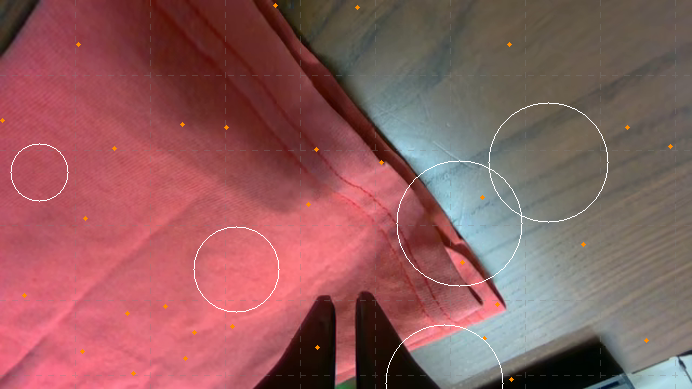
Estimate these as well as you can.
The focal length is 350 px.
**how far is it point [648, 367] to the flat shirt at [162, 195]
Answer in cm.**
31.8

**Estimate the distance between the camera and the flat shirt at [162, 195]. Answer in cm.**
12.9

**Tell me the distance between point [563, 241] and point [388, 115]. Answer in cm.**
10.9

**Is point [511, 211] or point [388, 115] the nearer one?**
point [388, 115]

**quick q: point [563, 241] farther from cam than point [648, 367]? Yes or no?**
No.

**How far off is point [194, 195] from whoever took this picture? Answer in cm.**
12.8

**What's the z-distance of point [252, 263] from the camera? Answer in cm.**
14.7

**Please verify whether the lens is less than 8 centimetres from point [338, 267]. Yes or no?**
No.

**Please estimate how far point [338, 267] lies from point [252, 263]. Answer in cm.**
3.7

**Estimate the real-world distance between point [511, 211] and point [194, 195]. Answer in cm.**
12.9

